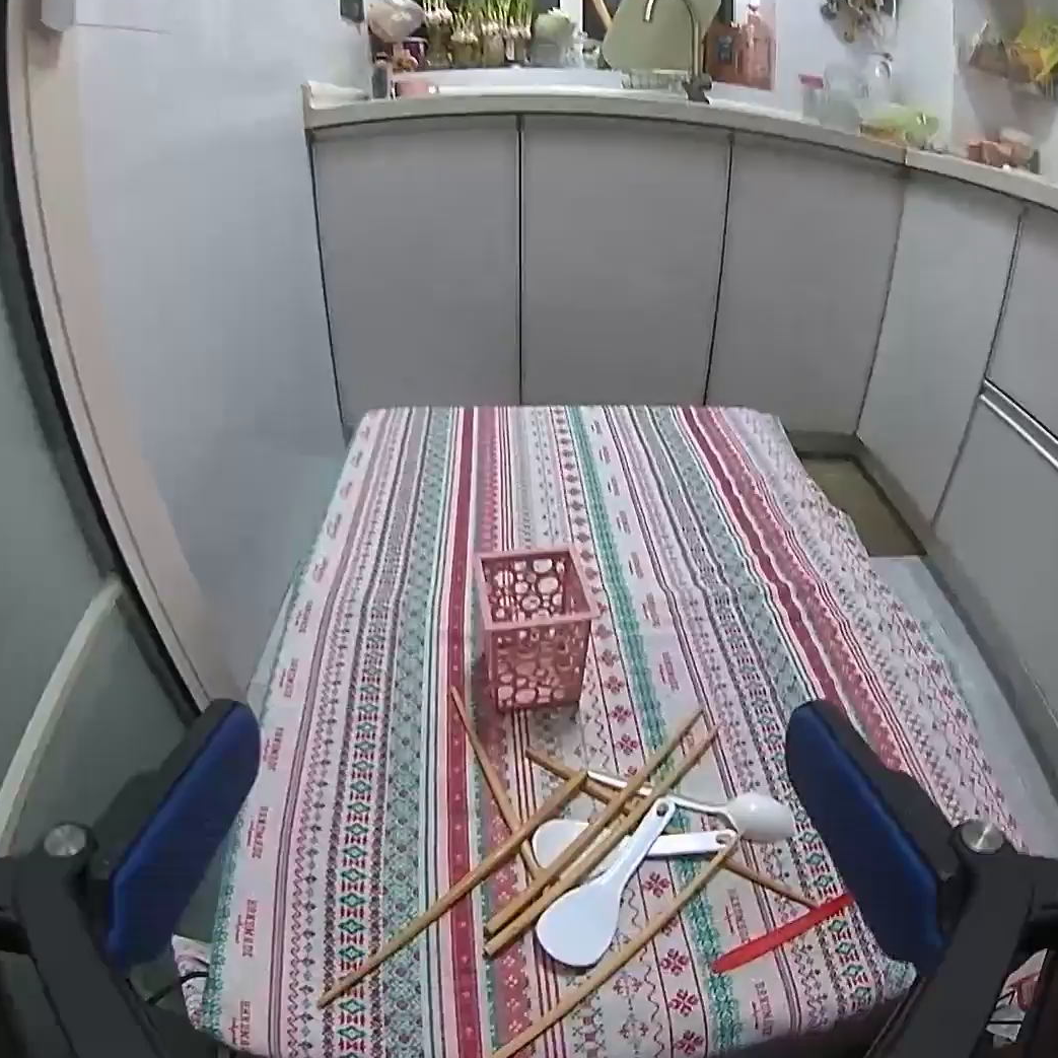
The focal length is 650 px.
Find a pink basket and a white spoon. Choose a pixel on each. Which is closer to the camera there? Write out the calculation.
Pink basket: pixel (533, 591), depth ≈ 47.2 cm
White spoon: pixel (577, 926), depth ≈ 32.9 cm
Compare the depths: 32.9 < 47.2
Closer to the camera: white spoon
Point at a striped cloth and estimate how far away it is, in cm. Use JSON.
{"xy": [741, 601], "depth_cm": 56.6}
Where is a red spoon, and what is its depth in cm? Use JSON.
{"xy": [831, 908], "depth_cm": 32.7}
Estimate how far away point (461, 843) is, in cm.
37.6
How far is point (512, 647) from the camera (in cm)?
41.9
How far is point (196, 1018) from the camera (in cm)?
26.6
